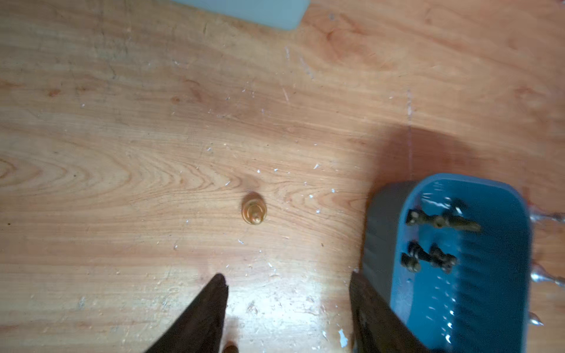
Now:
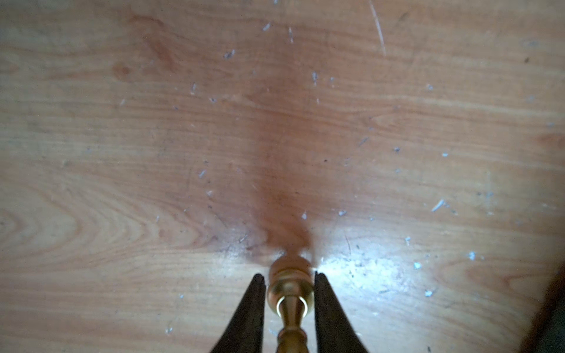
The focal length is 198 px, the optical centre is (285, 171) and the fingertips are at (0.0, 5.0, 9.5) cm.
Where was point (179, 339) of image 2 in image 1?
[180, 253]
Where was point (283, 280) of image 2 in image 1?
[248, 201]
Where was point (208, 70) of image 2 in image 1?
[217, 103]
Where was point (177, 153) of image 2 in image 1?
[197, 138]
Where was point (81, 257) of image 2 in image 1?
[125, 197]
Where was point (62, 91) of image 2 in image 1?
[141, 106]
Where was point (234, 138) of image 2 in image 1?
[227, 133]
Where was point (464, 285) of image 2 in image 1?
[332, 206]
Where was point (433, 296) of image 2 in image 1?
[320, 213]
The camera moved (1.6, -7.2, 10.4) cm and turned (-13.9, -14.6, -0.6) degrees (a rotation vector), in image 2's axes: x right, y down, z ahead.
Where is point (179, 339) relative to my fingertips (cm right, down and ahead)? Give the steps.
In image 1: (180, 253)
Lens distortion: small
With the camera's turn undone = (180, 253) rotated by (13.9, 14.6, 0.6) degrees = (242, 195)
Shift in y = 195 - 339 = -144 px
Pixels from centre = 195 - 171 = 24 px
Depth = (focal length × move down - pixels from centre × move ahead) / shift = (198 × (-7.2) - 24 × 10.4) / (-144) = (-1425.6 - 249.6) / (-144) = -1675.2 / (-144) = 11.6 cm
Right of the camera ≈ -6.2 cm
Down from the camera ≈ 9.3 cm
Offset = (right, down, depth) - fingertips = (-6.2, 9.3, 11.6) - (0.0, 5.0, 9.5) = (-6.2, 4.3, 2.1) cm
Between the fingers? no
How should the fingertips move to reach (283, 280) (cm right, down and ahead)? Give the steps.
In image 1: (248, 201)
Lens distortion: small
With the camera's turn undone = (248, 201) rotated by (13.9, 14.6, 0.6) degrees = (299, 152)
Shift in y = 152 - 280 = -128 px
Pixels from centre = 152 - 171 = -19 px
Depth = (focal length × move down - pixels from centre × move ahead) / shift = (198 × (-7.2) - (-19) × 10.4) / (-128) = (-1425.6 - (-197.6)) / (-128) = -1228 / (-128) = 9.6 cm
Right of the camera ≈ -0.1 cm
Down from the camera ≈ 5.0 cm
Offset = (right, down, depth) - fingertips = (-0.1, 5.0, 9.6) - (0.0, 5.0, 9.5) = (-0.1, 0.0, 0.1) cm
Between the fingers? yes
